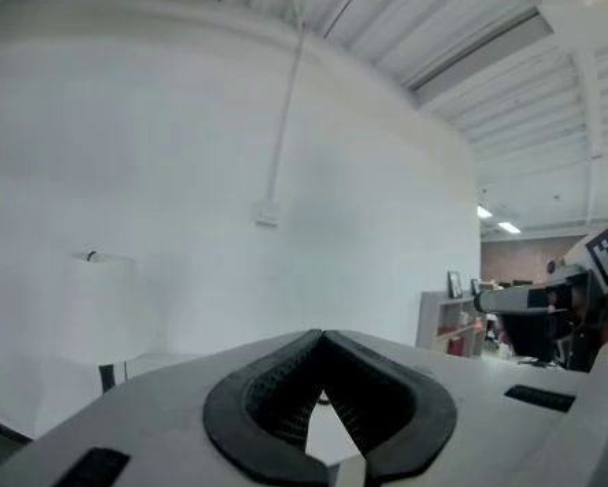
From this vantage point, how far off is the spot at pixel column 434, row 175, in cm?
133.7 centimeters
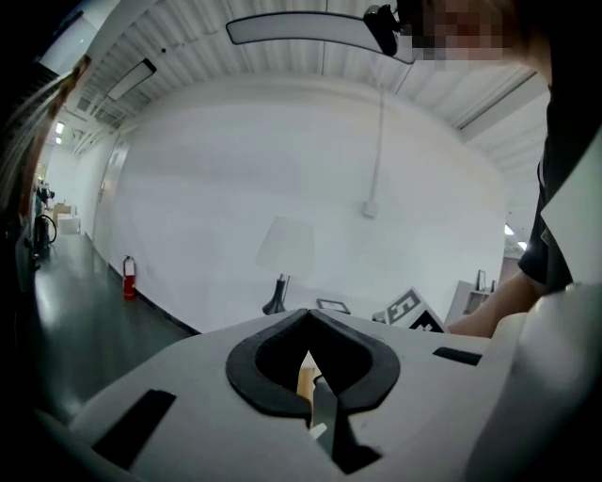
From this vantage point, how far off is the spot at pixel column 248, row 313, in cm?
46.5 centimeters
